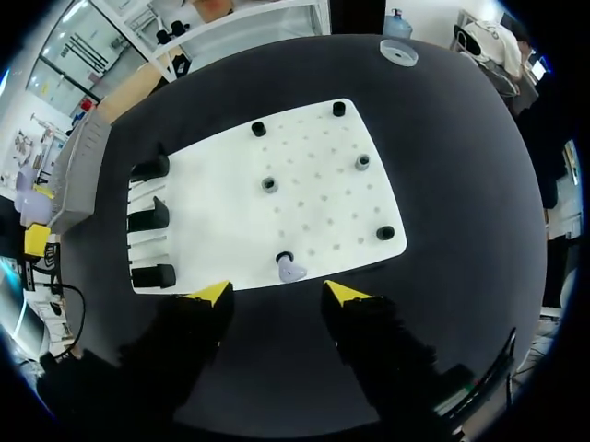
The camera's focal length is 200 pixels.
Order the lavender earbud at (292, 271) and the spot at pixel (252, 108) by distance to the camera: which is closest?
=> The lavender earbud at (292, 271), by the look of it.
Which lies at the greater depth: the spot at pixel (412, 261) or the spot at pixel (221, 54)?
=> The spot at pixel (221, 54) is deeper.
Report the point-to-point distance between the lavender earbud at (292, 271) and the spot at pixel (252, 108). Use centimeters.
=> About 18.0cm, straight-line.
